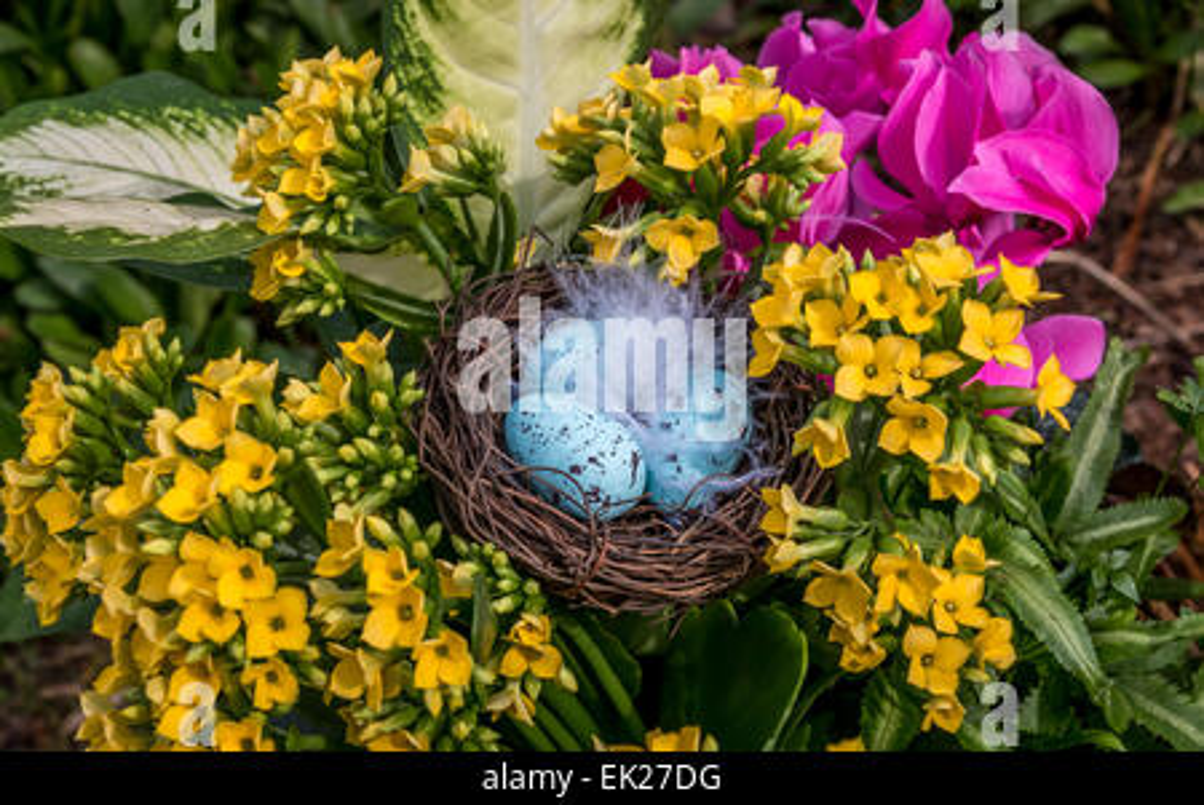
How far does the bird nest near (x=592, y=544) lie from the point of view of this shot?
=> 18.8 inches.
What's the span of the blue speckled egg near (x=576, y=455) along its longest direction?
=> 1.5 inches.
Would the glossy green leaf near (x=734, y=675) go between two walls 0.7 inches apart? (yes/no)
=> No.
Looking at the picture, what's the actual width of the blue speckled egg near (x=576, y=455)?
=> 1.0 inches.
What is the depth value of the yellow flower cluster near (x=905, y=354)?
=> 17.6 inches.
